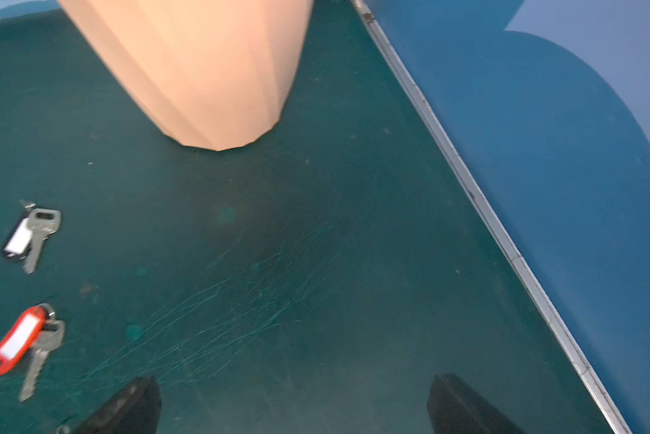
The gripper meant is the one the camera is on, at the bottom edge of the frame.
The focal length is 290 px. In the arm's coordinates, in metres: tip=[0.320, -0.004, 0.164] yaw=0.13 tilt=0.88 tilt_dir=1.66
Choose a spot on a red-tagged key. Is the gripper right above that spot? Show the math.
Red-tagged key: at (19, 341)
Going straight down, the gripper lands at: (285, 385)
Error right in the image ≈ -0.210 m
Error up in the image ≈ 0.026 m
Image right, in the arm's axes = (cos(yaw), sin(yaw)) = (cos(0.13), sin(0.13)) = (0.992, 0.130)
Image up, in the arm's axes = (-sin(yaw), cos(yaw)) = (-0.130, 0.992)
Move = error right × image right + error up × image up = -0.210 × (0.992, 0.130) + 0.026 × (-0.130, 0.992) = (-0.212, -0.002) m
Goal = tip + move = (0.320, -0.004) + (-0.212, -0.002) = (0.108, -0.006) m
Distance to move = √((-0.212)² + (-0.002)²) = 0.212 m
Lined up (within 0.02 m)? 0.212 ≥ 0.02, so no
